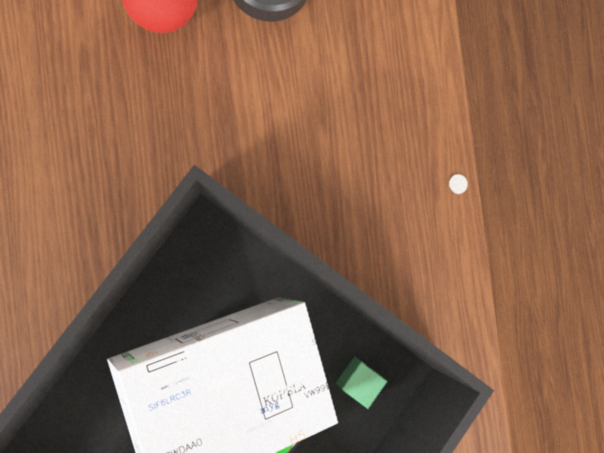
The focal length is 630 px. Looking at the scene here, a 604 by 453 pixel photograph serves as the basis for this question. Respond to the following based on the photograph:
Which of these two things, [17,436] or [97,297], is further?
[17,436]

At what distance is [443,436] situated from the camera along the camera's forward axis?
0.51 m

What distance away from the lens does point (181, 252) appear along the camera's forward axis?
59.5cm

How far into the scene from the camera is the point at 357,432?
60.9cm

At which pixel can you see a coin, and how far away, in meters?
[457,183], 0.635 meters

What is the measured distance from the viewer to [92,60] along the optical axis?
0.59 meters

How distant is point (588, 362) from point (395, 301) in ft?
3.08

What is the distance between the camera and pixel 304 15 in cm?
62.4

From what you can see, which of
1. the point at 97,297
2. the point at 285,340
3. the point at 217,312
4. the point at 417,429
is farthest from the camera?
the point at 217,312

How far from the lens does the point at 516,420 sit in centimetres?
133.9

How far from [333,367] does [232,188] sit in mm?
199

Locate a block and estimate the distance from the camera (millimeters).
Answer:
(361, 382), 580 millimeters

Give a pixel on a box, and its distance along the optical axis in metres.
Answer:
(227,384), 0.481 metres

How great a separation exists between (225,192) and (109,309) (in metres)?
0.17

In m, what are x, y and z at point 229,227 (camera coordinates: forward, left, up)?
(0.602, 0.070, -0.001)

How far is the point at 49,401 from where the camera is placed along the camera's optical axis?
0.57 m

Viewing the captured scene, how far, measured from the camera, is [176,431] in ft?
1.52

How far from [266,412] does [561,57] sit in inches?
47.15

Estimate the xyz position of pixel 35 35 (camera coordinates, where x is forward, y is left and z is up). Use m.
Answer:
(0.590, 0.250, 0.179)

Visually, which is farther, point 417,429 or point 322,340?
point 322,340
